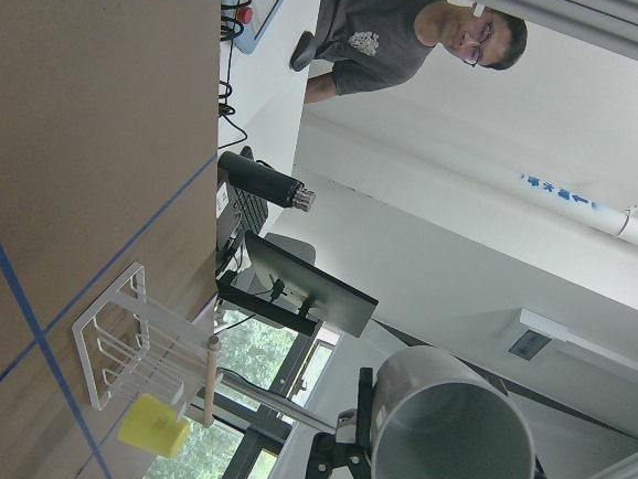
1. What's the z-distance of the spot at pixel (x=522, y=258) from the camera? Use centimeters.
Measured from the camera, the spot at pixel (x=522, y=258) is 237 centimeters away.
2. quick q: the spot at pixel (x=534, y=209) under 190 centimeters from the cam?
no
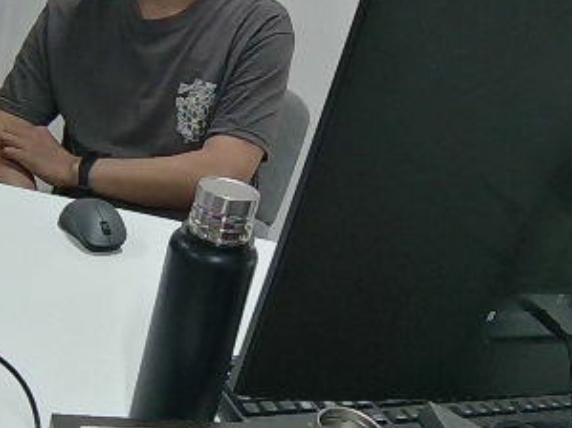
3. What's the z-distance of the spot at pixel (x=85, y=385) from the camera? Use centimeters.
Measured from the camera, the spot at pixel (x=85, y=385) is 77 centimeters away.
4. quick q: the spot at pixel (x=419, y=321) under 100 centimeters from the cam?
yes
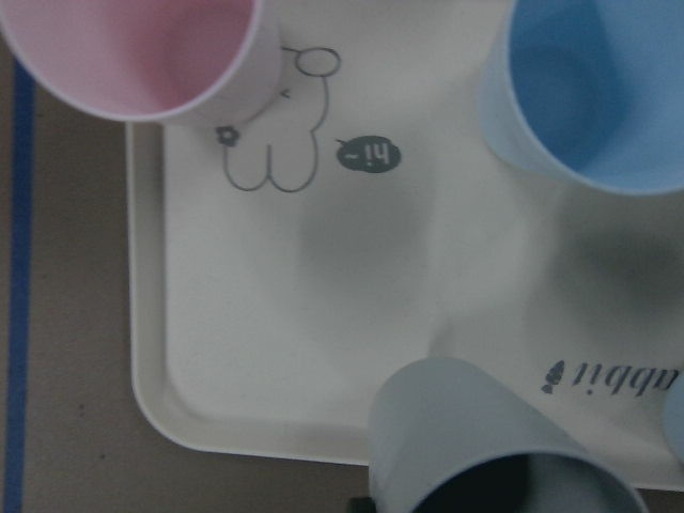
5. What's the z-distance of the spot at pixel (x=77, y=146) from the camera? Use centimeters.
Measured from the camera, the spot at pixel (x=77, y=146) is 23 centimeters away.
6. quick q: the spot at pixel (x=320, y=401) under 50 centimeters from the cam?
yes
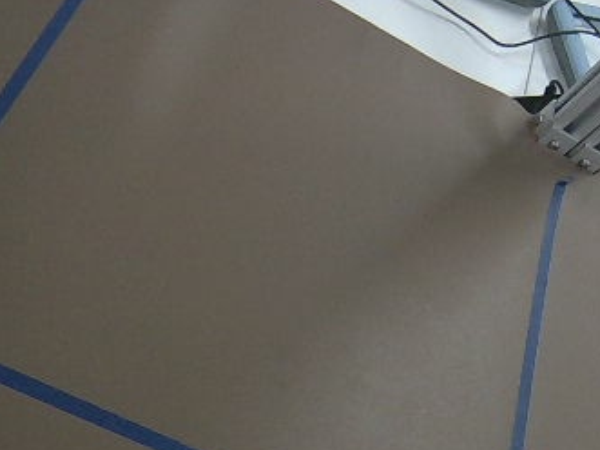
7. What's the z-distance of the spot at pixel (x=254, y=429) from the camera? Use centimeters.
Measured from the camera, the spot at pixel (x=254, y=429) is 49 centimeters away.
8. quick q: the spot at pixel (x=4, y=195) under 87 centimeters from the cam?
yes
